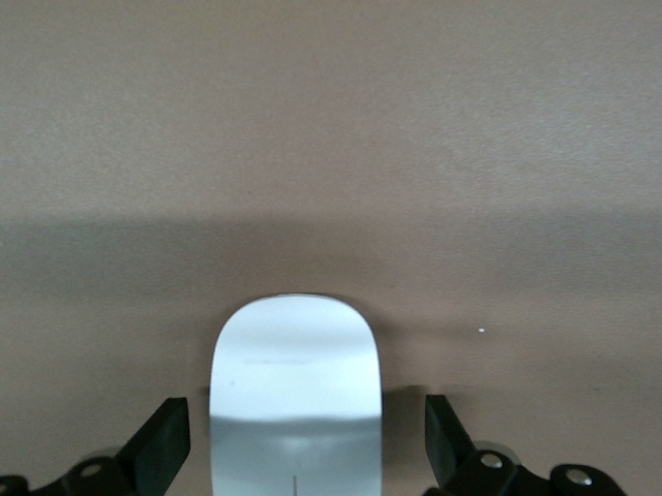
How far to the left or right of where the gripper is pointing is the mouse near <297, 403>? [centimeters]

left: 0.2

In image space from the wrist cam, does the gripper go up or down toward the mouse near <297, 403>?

up

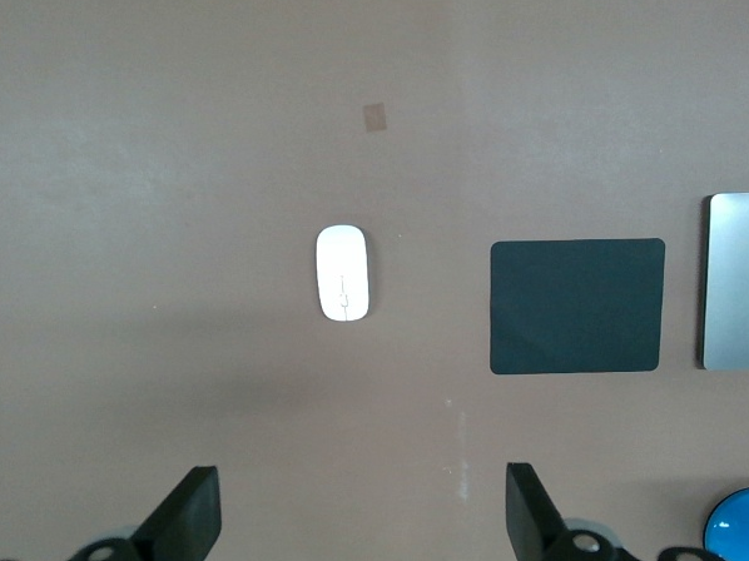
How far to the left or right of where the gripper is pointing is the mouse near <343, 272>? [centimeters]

left: 5.1

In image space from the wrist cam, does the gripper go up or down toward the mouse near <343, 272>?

up

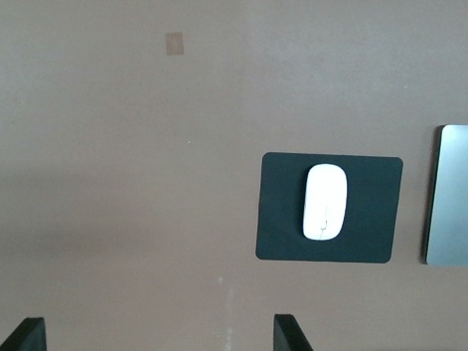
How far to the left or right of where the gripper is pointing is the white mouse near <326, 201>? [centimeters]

right: 21.2

